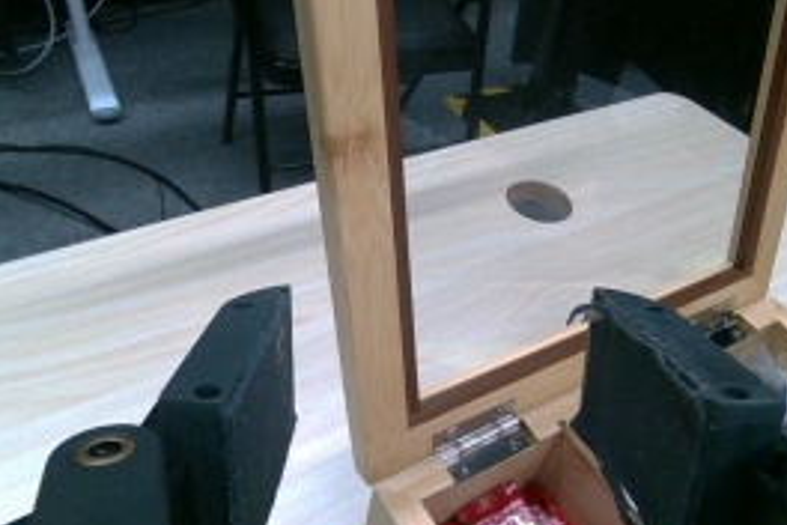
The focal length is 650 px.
How wide is the hinge at <490, 437>, so I know how far to open the claw? Answer: 1.9 cm.
Can you tell how far the hinge at <490, 437> is from the camera? Answer: 24.6 cm.
